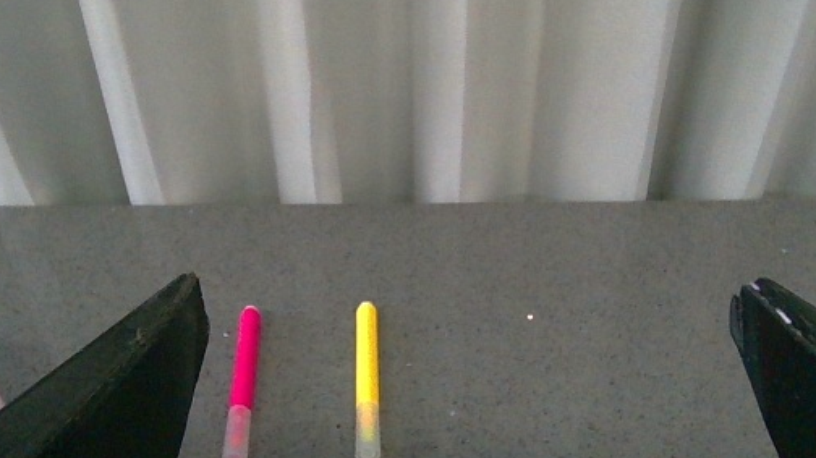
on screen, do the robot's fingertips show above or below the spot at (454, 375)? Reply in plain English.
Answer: The robot's fingertips appear above the spot at (454, 375) in the image.
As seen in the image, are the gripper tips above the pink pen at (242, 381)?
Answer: Yes.
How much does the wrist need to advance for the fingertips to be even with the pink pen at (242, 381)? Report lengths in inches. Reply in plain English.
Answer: Moving straight along its axis, the tool tip reaches the level of the pink pen at (242, 381) after 8.8 in.
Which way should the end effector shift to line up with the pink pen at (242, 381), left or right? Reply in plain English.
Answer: For alignment with the pink pen at (242, 381), the direction of travel is left.
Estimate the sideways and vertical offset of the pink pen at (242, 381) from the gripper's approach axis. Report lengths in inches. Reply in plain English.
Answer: The alignment correction needed for the pink pen at (242, 381) in the gripper's own frame is 4.8 in left and 11.2 in down.
